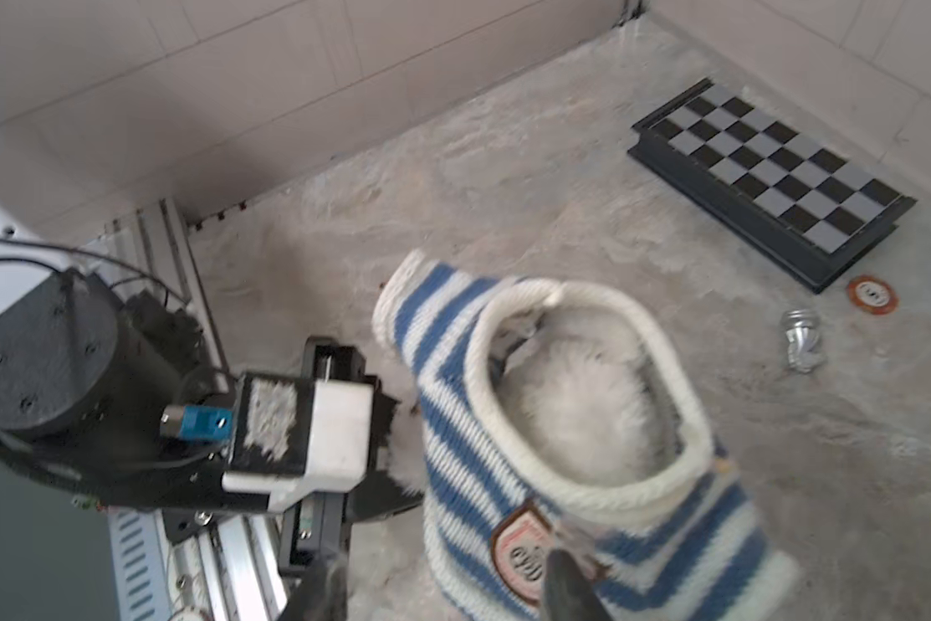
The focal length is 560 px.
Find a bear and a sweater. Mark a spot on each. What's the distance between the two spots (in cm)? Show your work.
Bear: at (578, 410), depth ≈ 21.6 cm
Sweater: at (457, 444), depth ≈ 20.9 cm
Gap in the image plane ≈ 4.8 cm
Depth gap = 21.6 − 20.9 = 0.7 cm
Straight-line distance = √(gap in the image plane² + depth gap²) = √(4.8² + 0.7²) = 4.9 cm
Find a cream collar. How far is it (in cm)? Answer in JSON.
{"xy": [682, 410], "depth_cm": 20.9}
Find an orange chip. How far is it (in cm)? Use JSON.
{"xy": [872, 294], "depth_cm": 53.3}
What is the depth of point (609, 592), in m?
0.191
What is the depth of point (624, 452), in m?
0.206
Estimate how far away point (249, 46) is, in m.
0.667
